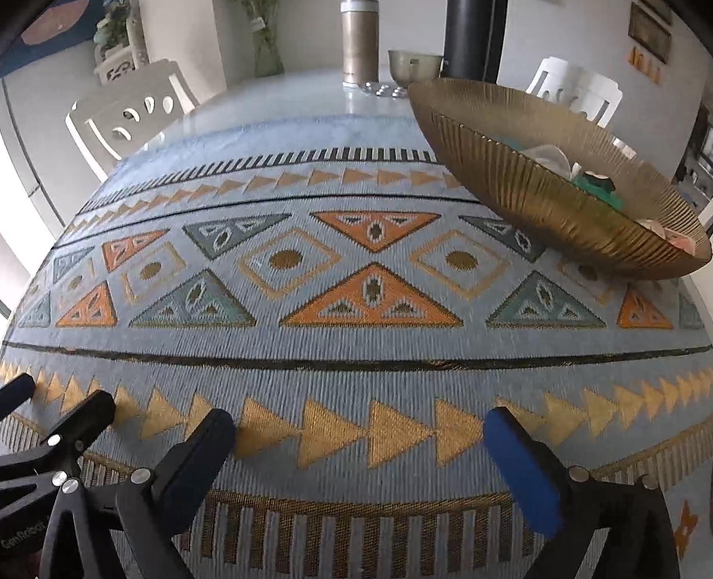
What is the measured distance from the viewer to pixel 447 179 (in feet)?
0.728

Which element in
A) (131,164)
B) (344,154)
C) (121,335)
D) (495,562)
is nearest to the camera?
(495,562)

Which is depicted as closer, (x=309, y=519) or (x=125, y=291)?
(x=309, y=519)

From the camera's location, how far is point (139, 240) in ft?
0.617

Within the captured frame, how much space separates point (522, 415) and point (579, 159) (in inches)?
11.41

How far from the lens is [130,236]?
194 millimetres

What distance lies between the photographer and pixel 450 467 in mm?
93

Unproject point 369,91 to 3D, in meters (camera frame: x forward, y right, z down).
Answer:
(0.435, 0.021, -0.349)

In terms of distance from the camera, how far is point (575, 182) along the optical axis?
0.189 m

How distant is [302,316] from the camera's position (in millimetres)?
138

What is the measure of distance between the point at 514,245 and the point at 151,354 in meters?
0.223

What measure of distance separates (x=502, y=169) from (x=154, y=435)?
19.7 centimetres

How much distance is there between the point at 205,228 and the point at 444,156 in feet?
0.538

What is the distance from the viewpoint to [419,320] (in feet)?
0.445

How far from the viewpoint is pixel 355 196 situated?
203mm

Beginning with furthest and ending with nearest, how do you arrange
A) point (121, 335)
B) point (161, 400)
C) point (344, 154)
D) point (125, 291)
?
point (344, 154) > point (125, 291) > point (121, 335) > point (161, 400)

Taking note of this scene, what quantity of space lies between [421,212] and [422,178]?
4.9 centimetres

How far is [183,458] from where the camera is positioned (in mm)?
64

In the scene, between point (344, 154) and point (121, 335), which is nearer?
point (121, 335)

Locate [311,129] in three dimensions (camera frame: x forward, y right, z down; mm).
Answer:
(302, -51, -185)

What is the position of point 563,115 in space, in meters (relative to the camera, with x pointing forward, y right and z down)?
(0.229, 0.226, -0.204)

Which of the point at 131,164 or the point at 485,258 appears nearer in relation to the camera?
the point at 485,258

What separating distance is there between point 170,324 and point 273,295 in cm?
6.1
